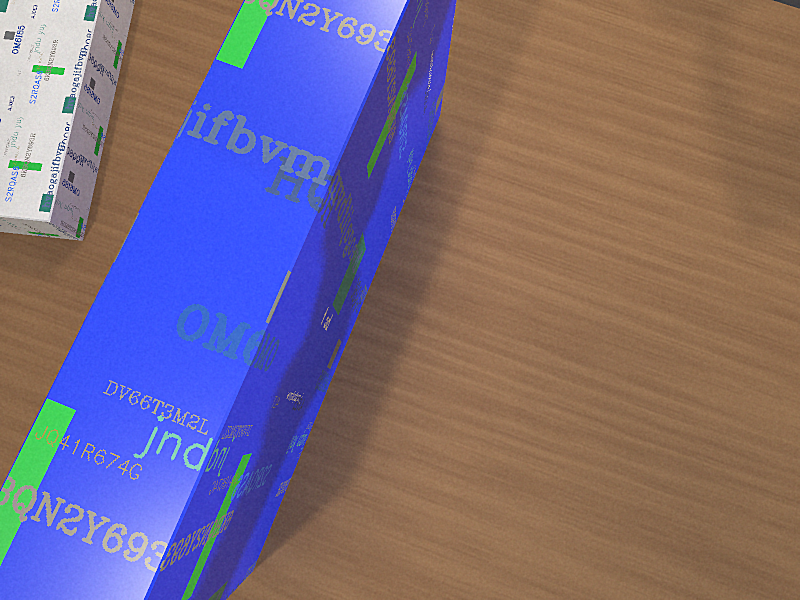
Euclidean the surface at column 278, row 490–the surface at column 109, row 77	289 mm
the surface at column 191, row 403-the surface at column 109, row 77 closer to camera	the surface at column 191, row 403
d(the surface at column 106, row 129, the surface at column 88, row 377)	284 mm
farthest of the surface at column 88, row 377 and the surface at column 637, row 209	the surface at column 637, row 209
